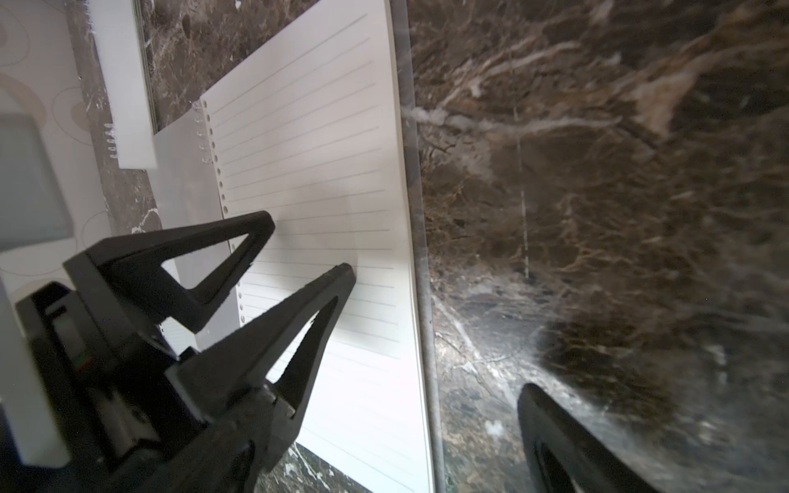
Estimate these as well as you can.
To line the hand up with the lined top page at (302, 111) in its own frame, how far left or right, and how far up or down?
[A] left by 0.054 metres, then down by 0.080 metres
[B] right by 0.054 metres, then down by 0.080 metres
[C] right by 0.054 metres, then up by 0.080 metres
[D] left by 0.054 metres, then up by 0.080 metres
[D]
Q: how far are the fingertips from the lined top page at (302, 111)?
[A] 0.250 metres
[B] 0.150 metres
[B]
